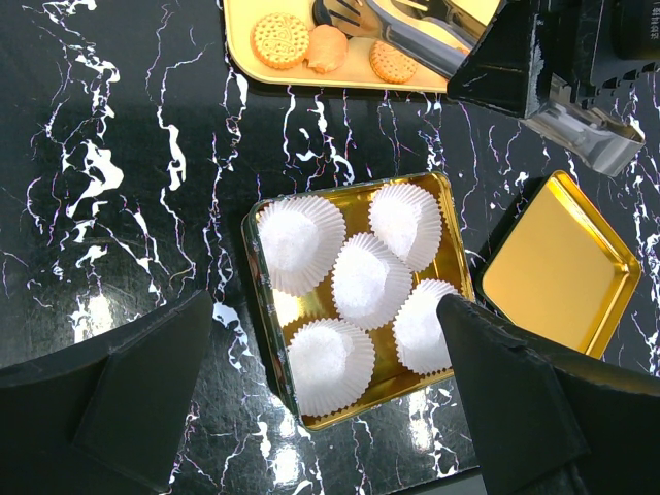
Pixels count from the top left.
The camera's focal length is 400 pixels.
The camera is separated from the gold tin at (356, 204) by 0.33 meters.
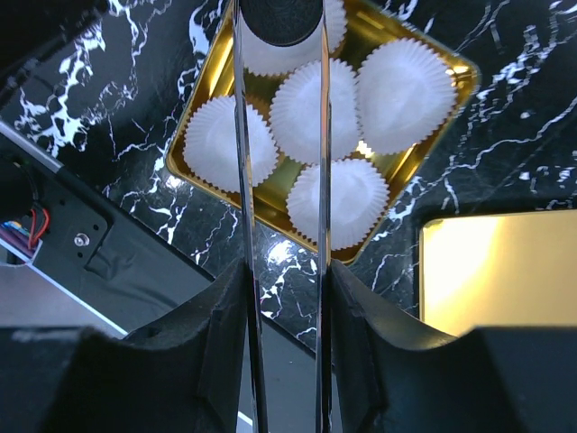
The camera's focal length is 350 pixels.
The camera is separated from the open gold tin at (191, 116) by 0.27 meters.
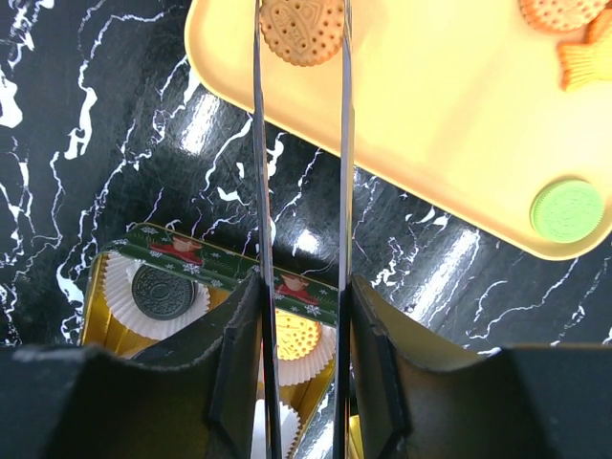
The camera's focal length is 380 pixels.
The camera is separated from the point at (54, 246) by 0.28 meters.
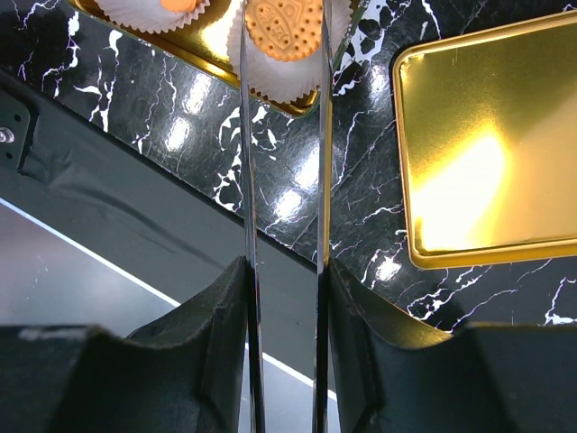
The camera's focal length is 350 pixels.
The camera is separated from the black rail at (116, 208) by 0.33 meters.
